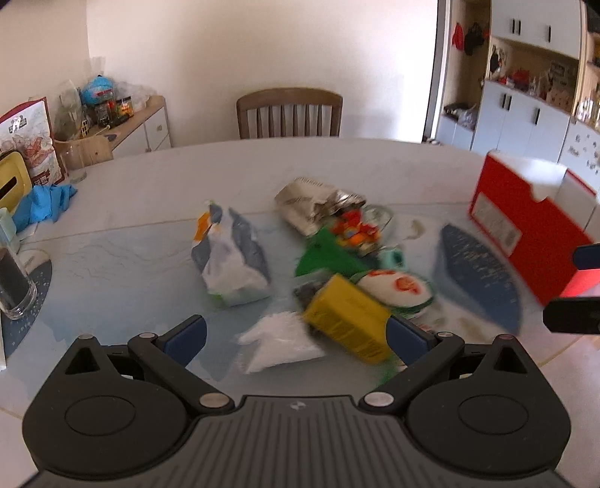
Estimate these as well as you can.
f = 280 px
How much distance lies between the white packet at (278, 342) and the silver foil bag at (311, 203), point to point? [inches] I get 6.7 inches.
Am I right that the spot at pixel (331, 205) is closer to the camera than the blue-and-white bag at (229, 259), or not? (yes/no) No
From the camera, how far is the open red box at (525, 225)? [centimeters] It's roughly 26.5 centimeters from the lens.
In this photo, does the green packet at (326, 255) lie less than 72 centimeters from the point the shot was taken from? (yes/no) Yes
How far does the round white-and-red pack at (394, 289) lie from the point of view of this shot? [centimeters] It's 20.9 centimeters away.
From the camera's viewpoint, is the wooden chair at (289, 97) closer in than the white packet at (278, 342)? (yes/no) No
